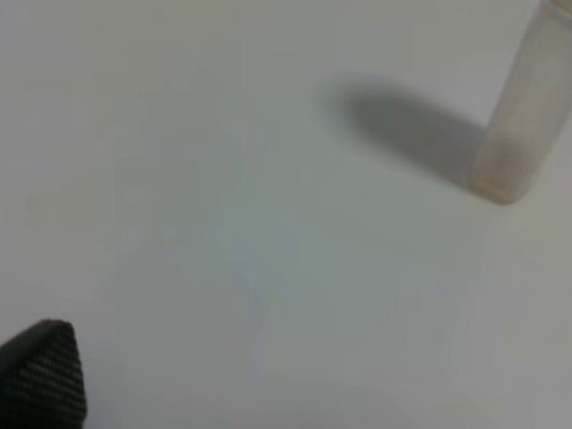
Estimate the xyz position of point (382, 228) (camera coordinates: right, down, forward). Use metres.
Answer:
(0.056, 0.008, 0.374)

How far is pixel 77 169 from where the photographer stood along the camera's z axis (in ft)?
1.300

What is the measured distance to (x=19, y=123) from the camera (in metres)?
0.415

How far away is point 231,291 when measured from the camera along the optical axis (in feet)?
1.159

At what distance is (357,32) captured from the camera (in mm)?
459

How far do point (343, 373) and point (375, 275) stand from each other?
0.059 meters

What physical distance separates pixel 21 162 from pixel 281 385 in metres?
0.210

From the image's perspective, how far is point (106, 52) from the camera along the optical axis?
0.449 m

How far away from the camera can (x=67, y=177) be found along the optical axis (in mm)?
393

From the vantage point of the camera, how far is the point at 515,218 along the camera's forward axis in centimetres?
37.8

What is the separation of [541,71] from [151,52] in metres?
0.260

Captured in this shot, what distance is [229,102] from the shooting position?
425 mm

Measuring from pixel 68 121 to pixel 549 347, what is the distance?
0.314 meters

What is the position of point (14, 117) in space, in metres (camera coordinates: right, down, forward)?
(-0.173, -0.062, 0.418)

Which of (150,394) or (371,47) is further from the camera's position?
(371,47)

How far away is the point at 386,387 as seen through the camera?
12.83 inches

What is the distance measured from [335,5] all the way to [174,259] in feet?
0.762

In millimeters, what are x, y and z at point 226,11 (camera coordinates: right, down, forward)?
(-43, -148, 471)

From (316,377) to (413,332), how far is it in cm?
5.7
